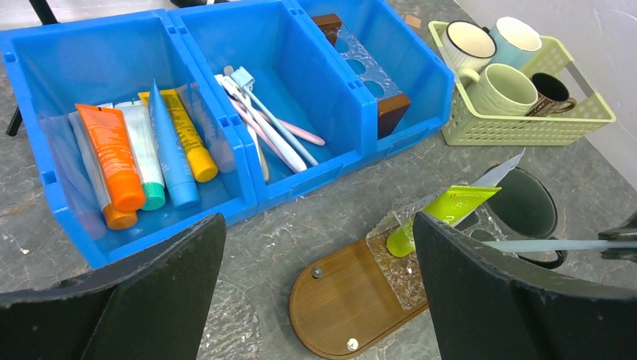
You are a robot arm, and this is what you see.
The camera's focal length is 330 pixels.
### the depth at the surface at column 52, row 262? In inches, please. Leave out the unit.
12.4

### How much farther from the camera is the surface at column 395, row 188 than the surface at column 37, row 74? In inches, please. Leave out the unit.
5.4

### Compute the depth of the surface at column 40, row 132 in camera coordinates. In inches, please. Leave out the unit.
10.3

